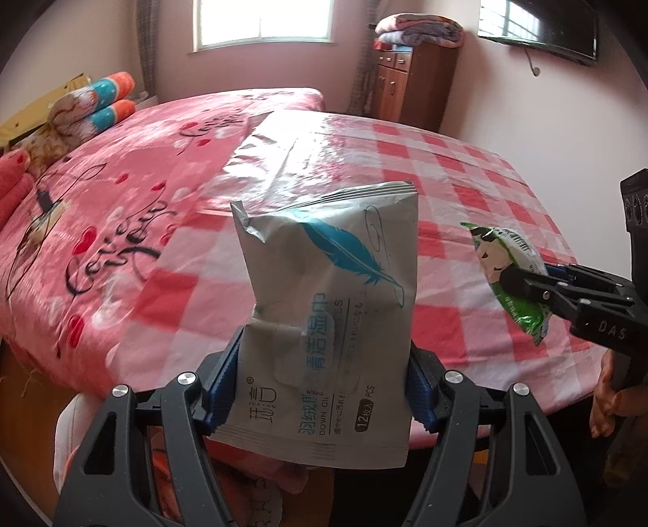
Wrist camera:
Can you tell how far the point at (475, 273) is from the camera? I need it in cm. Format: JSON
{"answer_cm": 21.6}

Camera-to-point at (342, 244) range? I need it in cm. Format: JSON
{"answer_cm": 8.5}

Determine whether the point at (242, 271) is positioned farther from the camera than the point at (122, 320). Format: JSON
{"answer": false}

